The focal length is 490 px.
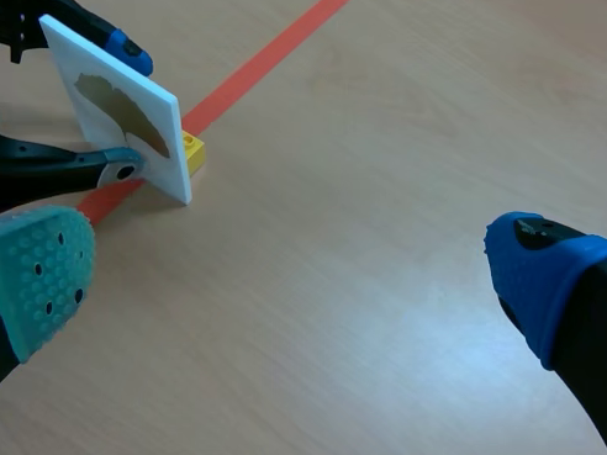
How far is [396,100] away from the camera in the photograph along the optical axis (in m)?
0.385

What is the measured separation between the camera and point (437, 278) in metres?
0.313

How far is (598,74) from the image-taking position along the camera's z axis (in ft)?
1.375

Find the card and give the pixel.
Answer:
(119, 110)

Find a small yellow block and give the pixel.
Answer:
(193, 148)

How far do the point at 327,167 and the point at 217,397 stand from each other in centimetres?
17.1

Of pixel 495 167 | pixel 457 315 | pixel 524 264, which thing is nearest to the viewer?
pixel 524 264

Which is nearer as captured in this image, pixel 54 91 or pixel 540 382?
pixel 540 382

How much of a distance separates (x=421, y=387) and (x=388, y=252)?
0.088 meters

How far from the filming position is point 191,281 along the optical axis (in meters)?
0.302

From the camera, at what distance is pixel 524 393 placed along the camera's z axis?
28.0 cm

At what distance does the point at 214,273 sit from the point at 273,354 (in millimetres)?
63

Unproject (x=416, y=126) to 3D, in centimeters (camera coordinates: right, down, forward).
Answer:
(8.9, -8.0, 37.4)

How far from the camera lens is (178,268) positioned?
0.306 metres

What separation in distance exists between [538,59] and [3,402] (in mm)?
473

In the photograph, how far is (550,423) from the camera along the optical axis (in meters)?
0.273

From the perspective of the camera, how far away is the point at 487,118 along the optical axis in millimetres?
383

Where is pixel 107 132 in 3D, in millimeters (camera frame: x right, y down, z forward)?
(-123, -60, 311)

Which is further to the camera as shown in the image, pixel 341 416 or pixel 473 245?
pixel 473 245
